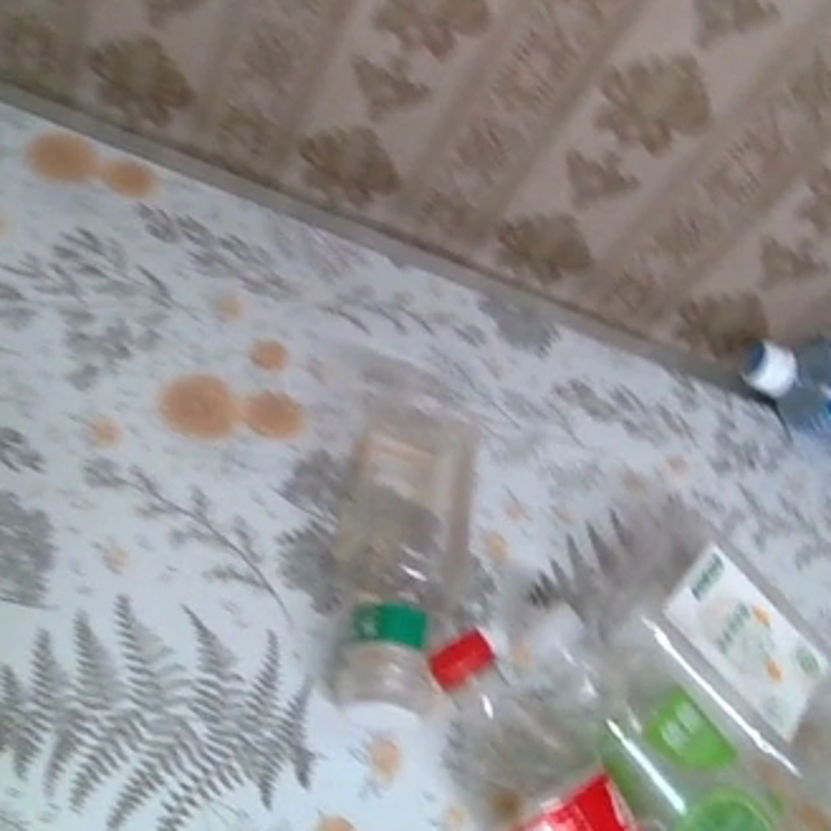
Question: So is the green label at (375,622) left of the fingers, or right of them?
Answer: left

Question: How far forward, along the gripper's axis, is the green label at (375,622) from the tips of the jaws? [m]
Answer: 0.274 m

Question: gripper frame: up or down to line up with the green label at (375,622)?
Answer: down

